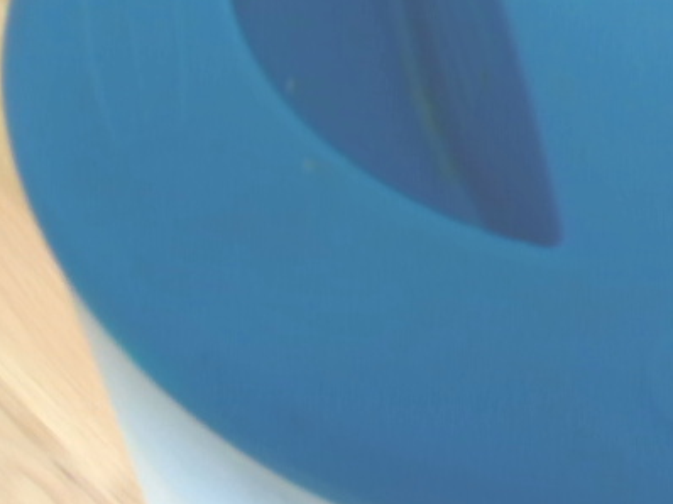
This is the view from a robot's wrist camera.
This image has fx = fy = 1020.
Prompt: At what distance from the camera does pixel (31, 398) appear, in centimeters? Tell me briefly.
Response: In camera coordinates, pixel (31, 398) has a depth of 41.2 centimeters.

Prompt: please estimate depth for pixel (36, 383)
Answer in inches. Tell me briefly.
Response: Measured from the camera, pixel (36, 383) is 16.2 inches away.

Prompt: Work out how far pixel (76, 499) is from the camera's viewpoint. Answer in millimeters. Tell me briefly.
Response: In camera coordinates, pixel (76, 499) has a depth of 410 millimeters.

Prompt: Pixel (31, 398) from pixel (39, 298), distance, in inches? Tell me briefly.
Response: The real-world distance between pixel (31, 398) and pixel (39, 298) is approximately 1.6 inches.

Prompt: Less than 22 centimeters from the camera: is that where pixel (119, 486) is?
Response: nope

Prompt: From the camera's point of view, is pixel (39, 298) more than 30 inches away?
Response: nope

